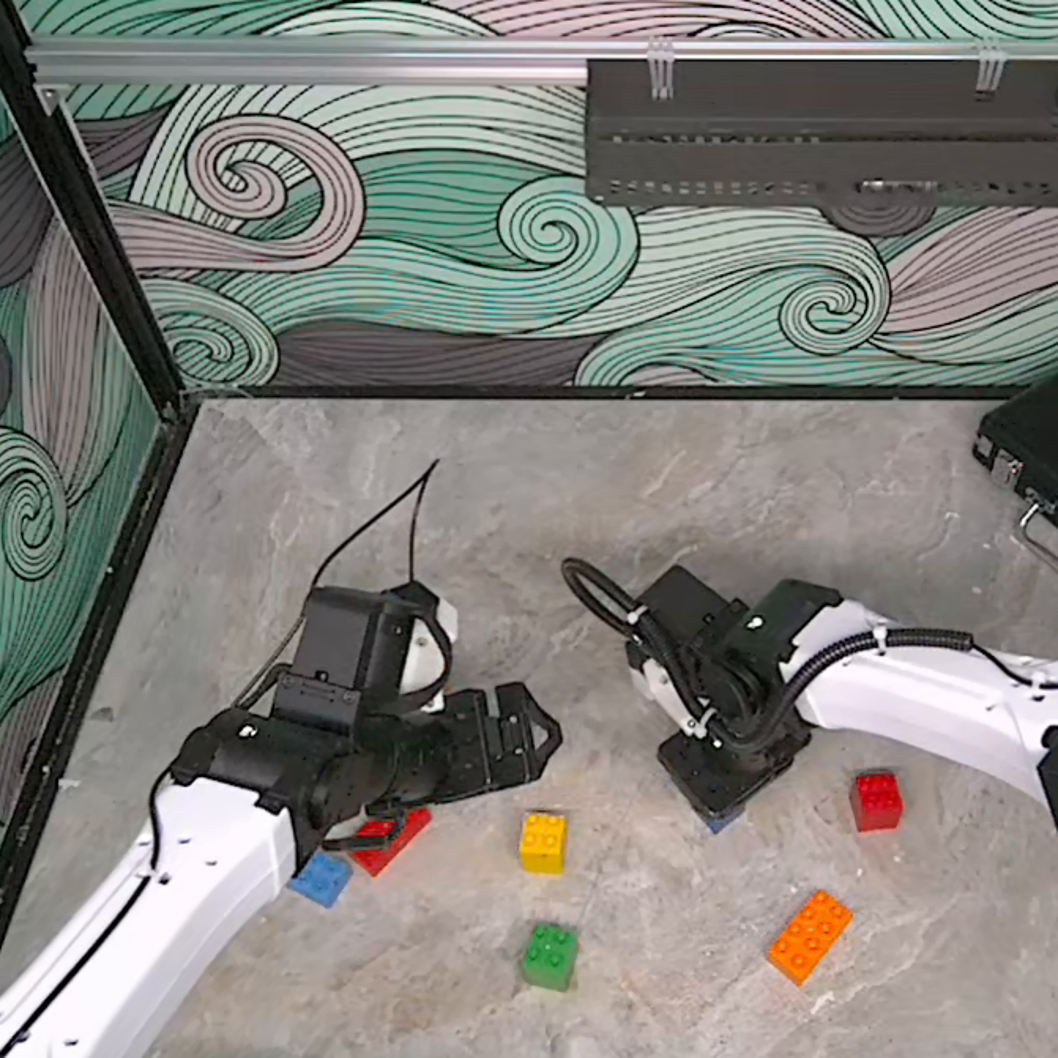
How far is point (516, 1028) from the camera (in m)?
0.83
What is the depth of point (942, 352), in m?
1.25
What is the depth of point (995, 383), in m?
1.27
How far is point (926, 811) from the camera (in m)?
0.94
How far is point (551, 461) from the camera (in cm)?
118.9
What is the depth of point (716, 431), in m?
1.21
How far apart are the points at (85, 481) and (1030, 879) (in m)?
0.93
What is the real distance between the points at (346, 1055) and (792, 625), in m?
0.46
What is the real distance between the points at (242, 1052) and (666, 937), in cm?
31.3
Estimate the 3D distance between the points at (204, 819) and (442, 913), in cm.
38.5
